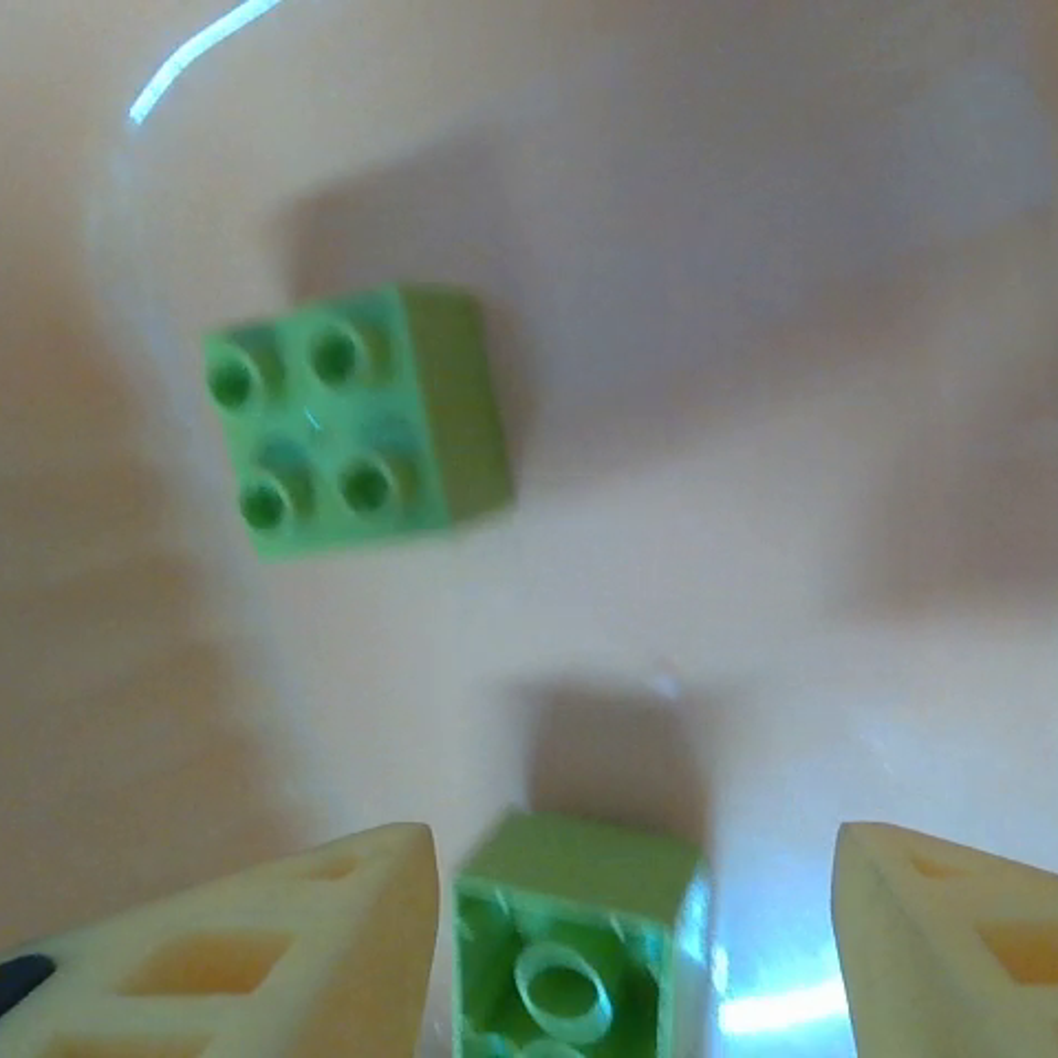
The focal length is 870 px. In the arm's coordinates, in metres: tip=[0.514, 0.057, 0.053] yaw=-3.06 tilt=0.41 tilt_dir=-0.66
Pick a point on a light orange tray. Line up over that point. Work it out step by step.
Light orange tray: at (915, 331)
Spot straight below the gripper: (706, 737)
Error right in the picture ≈ 0.026 m
Error up in the picture ≈ 0.057 m
Picture right, in the arm's axes = (cos(yaw), sin(yaw)) = (cos(-3.06), sin(-3.06)) = (-0.997, -0.082)
Picture up, in the arm's axes = (-sin(yaw), cos(yaw)) = (0.082, -0.997)
Move = error right · picture right + error up · picture up = 0.026 · (-0.997, -0.082) + 0.057 · (0.082, -0.997) = (-0.021, -0.059) m
Goal = tip + move = (0.514, 0.057) + (-0.021, -0.059) = (0.493, -0.002) m
Length of the move = √((-0.021)² + (-0.059)²) = 0.063 m
Already lined up (within 0.02 m)? 0.063 ≥ 0.02, so no
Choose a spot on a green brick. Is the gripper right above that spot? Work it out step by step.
Green brick: at (574, 948)
Spot straight below the gripper: (706, 737)
Error right in the picture ≈ -0.012 m
Error up in the picture ≈ -0.020 m
Picture right, in the arm's axes = (cos(yaw), sin(yaw)) = (cos(-3.06), sin(-3.06)) = (-0.997, -0.082)
Picture up, in the arm's axes = (-sin(yaw), cos(yaw)) = (0.082, -0.997)
Move = error right · picture right + error up · picture up = -0.012 · (-0.997, -0.082) + (-0.020) · (0.082, -0.997) = (0.010, 0.021) m
Goal = tip + move = (0.514, 0.057) + (0.010, 0.021) = (0.524, 0.078) m
Length of the move = √(0.010² + 0.021²) = 0.023 m
Lined up (within 0.02 m)? 0.023 ≥ 0.02, so no
